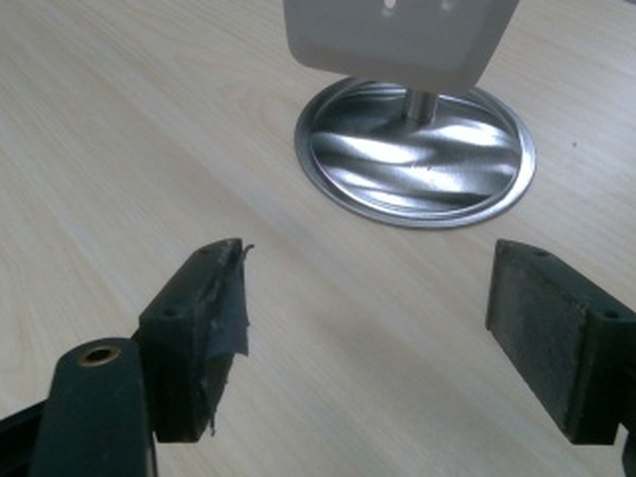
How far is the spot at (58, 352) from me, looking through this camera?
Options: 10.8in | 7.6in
7.6in
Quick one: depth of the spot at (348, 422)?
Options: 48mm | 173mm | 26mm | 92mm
173mm
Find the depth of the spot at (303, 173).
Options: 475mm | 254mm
254mm
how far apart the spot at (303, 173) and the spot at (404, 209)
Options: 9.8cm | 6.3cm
6.3cm
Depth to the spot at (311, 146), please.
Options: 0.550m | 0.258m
0.258m
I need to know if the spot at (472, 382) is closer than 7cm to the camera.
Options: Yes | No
No
